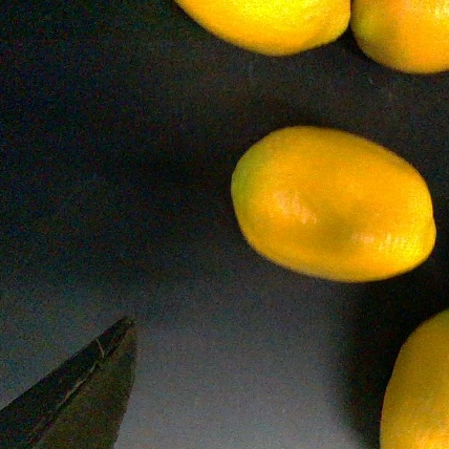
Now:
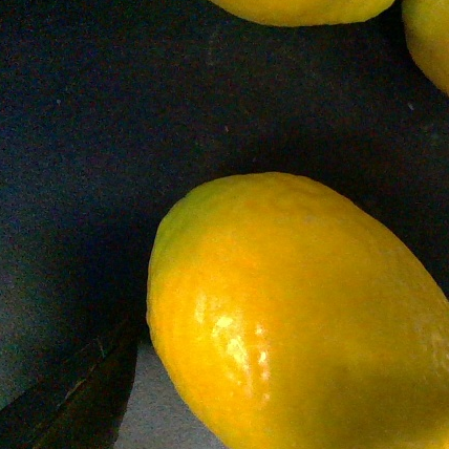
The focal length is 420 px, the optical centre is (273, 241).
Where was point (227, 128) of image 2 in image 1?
[273, 119]
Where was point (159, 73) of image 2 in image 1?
[227, 98]
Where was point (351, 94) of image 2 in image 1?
[335, 82]
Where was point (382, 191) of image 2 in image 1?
[370, 133]
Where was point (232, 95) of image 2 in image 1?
[270, 100]
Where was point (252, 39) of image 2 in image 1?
[270, 65]
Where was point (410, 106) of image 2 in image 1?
[371, 81]
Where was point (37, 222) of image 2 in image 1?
[187, 197]
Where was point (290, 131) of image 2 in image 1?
[307, 112]
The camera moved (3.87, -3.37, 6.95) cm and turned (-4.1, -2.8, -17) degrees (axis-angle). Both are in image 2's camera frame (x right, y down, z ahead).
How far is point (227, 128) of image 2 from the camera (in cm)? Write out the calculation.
Same point in image 1: (273, 119)
Lens distortion: small
Corrected for the turn = (273, 119) rotated by (4.1, 2.8, 17) degrees = (335, 94)
Shift in x = 335 − 227 = 108 px
Pixels from centre = 335 − 273 = 62 px
Depth = (focal length × move right − pixels from centre × move ahead) / shift = (420 × 3.87 − 62 × 6.95) / 108 = (1625.4 − 430.9) / 108 = 1194.5 / 108 = 11.1 cm
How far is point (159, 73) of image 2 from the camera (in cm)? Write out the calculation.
Same point in image 1: (227, 98)
Lens distortion: small
Corrected for the turn = (227, 98) rotated by (4.1, 2.8, 17) degrees = (296, 60)
Shift in x = 296 − 159 = 137 px
Pixels from centre = 296 − 273 = 23 px
Depth = (focal length × move right − pixels from centre × move ahead) / shift = (420 × 3.87 − 23 × 6.95) / 137 = (1625.4 − 159.85) / 137 = 1465.55 / 137 = 10.7 cm
